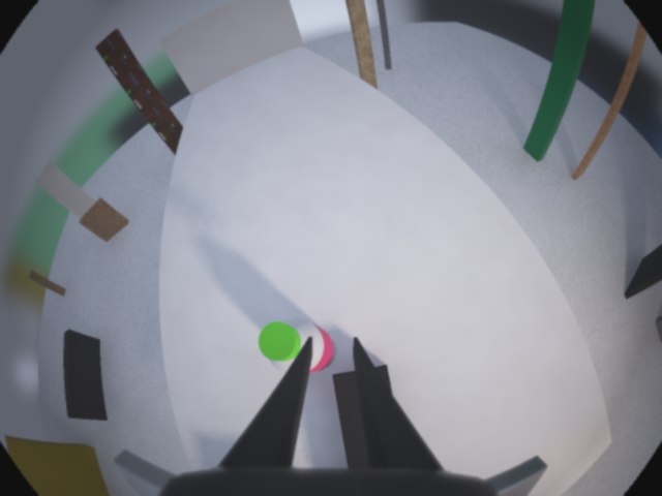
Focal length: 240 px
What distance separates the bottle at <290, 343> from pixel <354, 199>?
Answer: 23.3 cm
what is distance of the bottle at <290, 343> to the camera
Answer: 15.9 cm
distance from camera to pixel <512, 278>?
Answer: 23.4 cm
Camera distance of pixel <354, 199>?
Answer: 33.6 cm
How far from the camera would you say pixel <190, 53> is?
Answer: 67.2 cm
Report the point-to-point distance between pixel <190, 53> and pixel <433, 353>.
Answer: 130.3 cm
